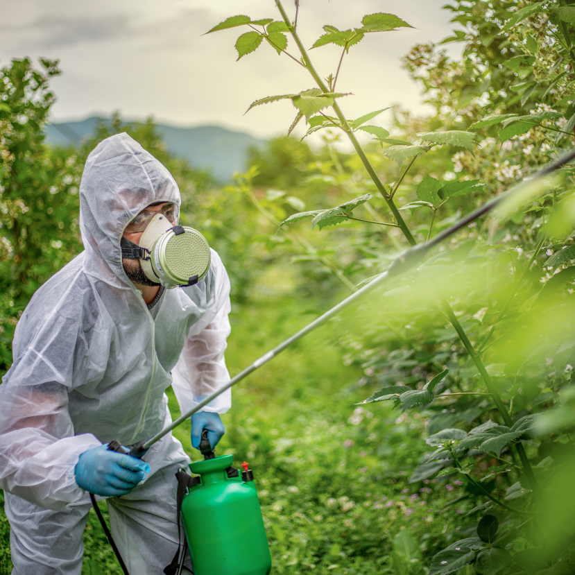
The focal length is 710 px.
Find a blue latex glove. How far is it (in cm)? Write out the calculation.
Position in the image: (109, 471)
Endpoints: (74, 469), (148, 472)
Span in pixels = sqrt((148 - 74)^2 + (472 - 469)^2) = 74 px
Actual span ≈ 13.0 cm
Distance from the camera = focal length * actual span / span in pixels = 710 * 13.0 / 74 = 124.7 cm
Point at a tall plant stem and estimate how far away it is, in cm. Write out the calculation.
Position in the image: (490, 389)
Endpoints: (444, 296), (535, 487)
Span in pixels = sqrt((535 - 444)^2 + (487 - 296)^2) = 212 px
Actual span ≈ 36.6 cm
Distance from the camera = focal length * actual span / span in pixels = 710 * 36.6 / 212 = 122.6 cm
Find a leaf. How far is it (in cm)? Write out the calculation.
Position in the image: (338, 212)
Endpoints: (311, 226), (372, 195)
Span in pixels = sqrt((372 - 311)^2 + (226 - 195)^2) = 68 px
Actual span ≈ 11.6 cm
Distance from the camera = focal length * actual span / span in pixels = 710 * 11.6 / 68 = 121.1 cm
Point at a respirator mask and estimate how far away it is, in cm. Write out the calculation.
Position in the image: (168, 250)
Endpoints: (128, 224), (205, 274)
Span in pixels = sqrt((205 - 128)^2 + (274 - 224)^2) = 92 px
Actual span ≈ 16.6 cm
Distance from the camera = focal length * actual span / span in pixels = 710 * 16.6 / 92 = 128.1 cm
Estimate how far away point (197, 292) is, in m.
1.547
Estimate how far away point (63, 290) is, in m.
1.320
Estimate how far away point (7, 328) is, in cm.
183.5
